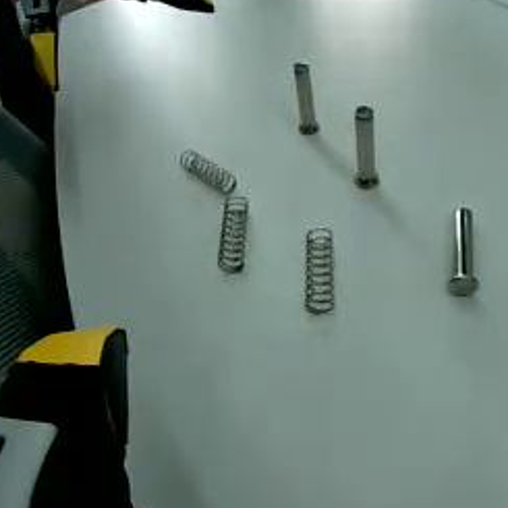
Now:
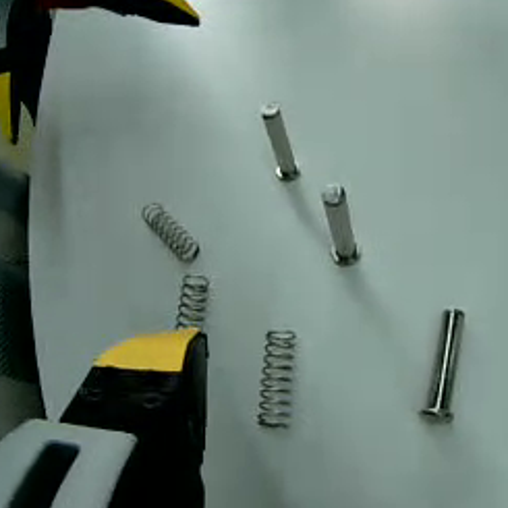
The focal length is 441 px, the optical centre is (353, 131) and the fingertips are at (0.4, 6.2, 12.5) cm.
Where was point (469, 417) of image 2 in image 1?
[486, 291]
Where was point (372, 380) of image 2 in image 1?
[400, 268]
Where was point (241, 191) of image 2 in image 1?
[266, 142]
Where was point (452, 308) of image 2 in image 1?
[461, 207]
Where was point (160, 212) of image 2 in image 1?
[196, 157]
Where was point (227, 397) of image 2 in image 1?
[275, 291]
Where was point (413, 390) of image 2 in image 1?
[437, 274]
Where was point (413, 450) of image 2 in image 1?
[442, 319]
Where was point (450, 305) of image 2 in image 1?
[460, 206]
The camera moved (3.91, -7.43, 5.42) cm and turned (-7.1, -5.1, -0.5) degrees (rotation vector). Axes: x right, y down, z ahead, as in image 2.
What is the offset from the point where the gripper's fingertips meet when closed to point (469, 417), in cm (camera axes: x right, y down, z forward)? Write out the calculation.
In image 1: (486, 291)
Lens distortion: too large to triangulate
Estimated depth ≈ 17.3 cm
Right of the camera ≈ 5.5 cm
Down from the camera ≈ 13.6 cm
Offset = (right, down, depth) - fingertips = (5.5, 13.6, 17.3) - (0.4, 6.2, 12.5) = (5.1, 7.4, 4.8) cm
Between the fingers? no
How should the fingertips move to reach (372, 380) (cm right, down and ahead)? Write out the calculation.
In image 1: (400, 268)
Lens distortion: too large to triangulate
Estimated depth ≈ 19.3 cm
Right of the camera ≈ 0.9 cm
Down from the camera ≈ 12.3 cm
Offset = (right, down, depth) - fingertips = (0.9, 12.3, 19.3) - (0.4, 6.2, 12.5) = (0.5, 6.1, 6.8) cm
Between the fingers? no
